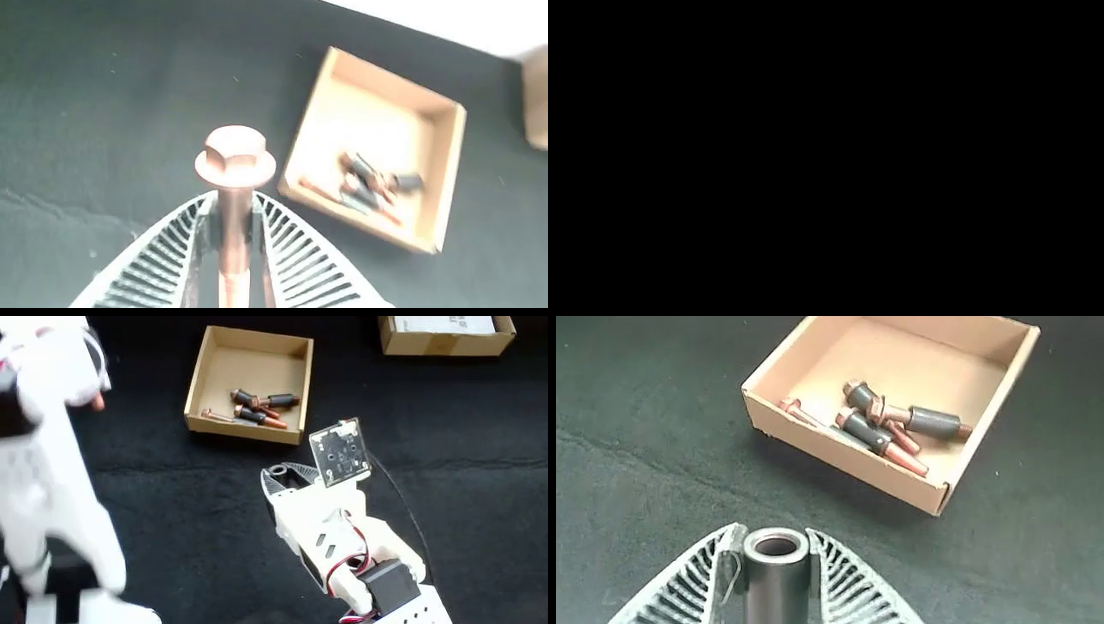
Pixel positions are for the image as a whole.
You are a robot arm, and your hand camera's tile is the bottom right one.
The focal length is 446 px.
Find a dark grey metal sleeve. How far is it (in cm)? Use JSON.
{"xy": [774, 603], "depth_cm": 12.4}
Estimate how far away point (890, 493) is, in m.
0.304
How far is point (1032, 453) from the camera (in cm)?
32.1
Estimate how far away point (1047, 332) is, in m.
0.391
